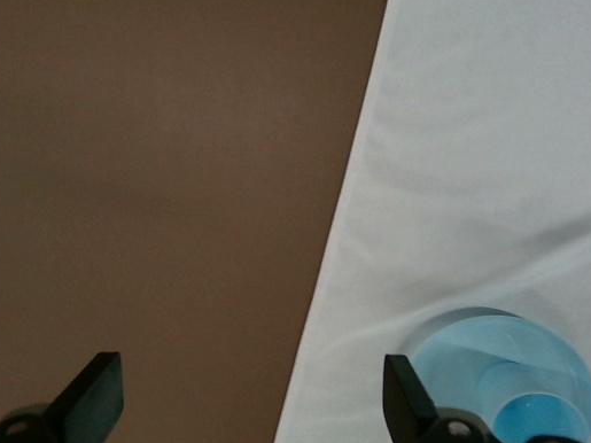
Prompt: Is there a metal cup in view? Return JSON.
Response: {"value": false}

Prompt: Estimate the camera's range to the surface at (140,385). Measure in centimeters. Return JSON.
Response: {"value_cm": 53.3}

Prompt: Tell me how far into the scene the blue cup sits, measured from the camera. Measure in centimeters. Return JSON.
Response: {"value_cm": 41.2}

